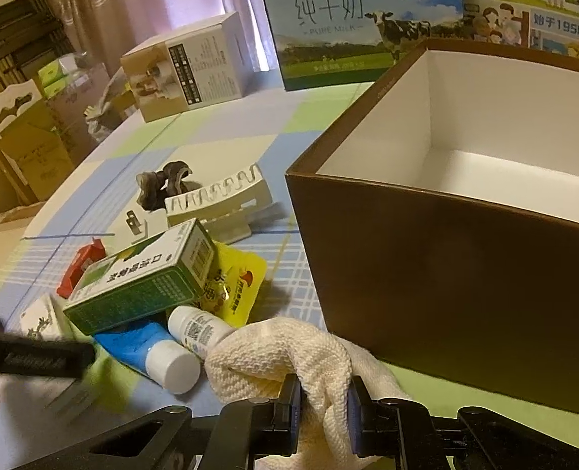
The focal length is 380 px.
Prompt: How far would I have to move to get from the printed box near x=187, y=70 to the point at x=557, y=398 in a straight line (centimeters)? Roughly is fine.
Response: 62 cm

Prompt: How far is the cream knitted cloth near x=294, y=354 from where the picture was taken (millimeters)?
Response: 137 mm

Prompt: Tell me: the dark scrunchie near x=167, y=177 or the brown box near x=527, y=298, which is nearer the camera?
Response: the brown box

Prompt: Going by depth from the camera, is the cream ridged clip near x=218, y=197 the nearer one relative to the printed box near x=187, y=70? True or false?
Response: true

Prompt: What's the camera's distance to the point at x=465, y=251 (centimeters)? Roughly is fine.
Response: 12 cm

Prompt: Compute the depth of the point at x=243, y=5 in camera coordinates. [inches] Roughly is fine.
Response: 52 in

